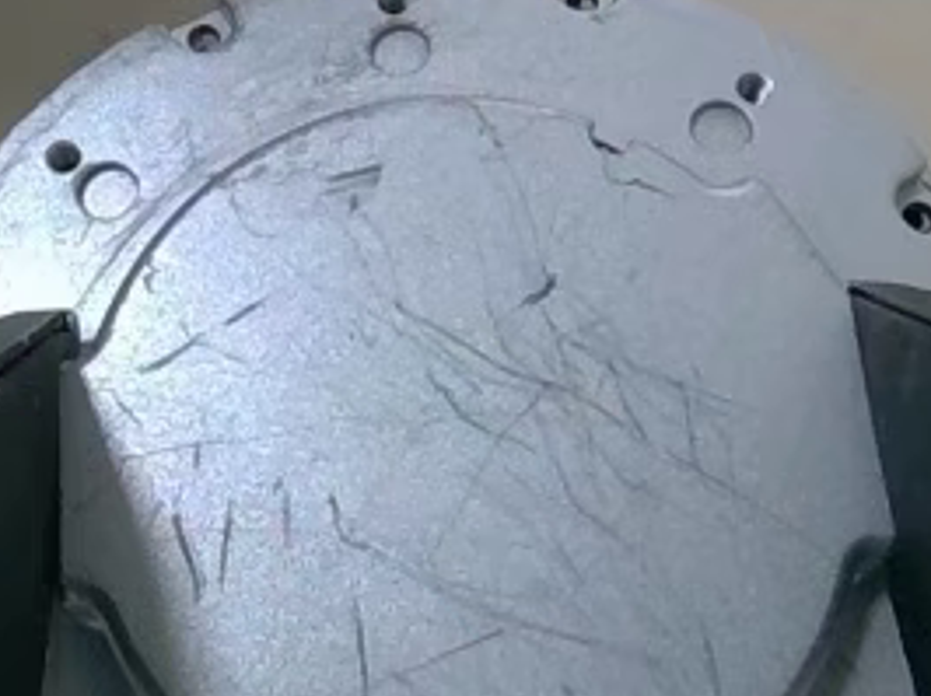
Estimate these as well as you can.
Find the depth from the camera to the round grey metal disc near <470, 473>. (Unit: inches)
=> 3.7 in
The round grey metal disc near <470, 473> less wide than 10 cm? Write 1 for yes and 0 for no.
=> 1
